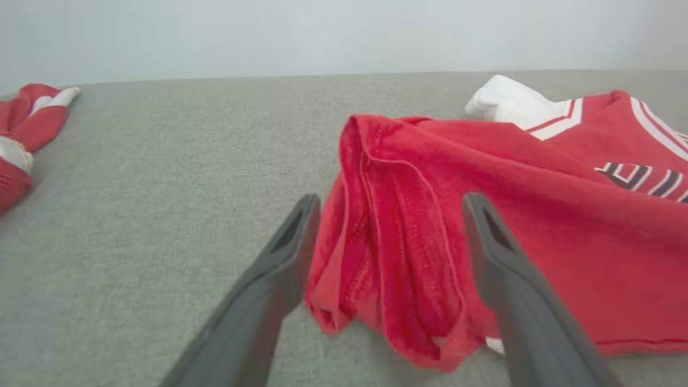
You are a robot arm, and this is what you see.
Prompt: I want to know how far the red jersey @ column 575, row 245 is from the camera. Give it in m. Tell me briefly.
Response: It's about 0.166 m away.

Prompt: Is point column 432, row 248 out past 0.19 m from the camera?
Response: no

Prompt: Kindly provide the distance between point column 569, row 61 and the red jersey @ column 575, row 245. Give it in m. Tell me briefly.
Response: I get 0.575 m.

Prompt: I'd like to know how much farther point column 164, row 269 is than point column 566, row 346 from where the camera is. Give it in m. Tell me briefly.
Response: Around 0.130 m deeper.

